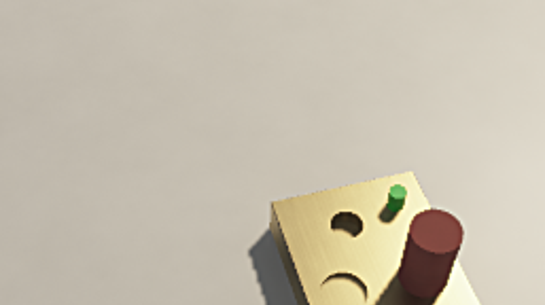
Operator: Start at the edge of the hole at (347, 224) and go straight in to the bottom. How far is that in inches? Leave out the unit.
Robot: 0.4
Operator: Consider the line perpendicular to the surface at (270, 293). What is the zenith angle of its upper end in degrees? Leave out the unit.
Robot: 0
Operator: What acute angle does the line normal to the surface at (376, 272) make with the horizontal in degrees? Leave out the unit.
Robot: 90
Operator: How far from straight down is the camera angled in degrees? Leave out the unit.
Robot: 41
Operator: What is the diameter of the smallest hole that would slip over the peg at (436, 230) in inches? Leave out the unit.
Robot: 1.0
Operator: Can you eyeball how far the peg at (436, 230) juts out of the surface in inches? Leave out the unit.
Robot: 1.6
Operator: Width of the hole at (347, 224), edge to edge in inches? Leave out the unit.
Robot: 0.7
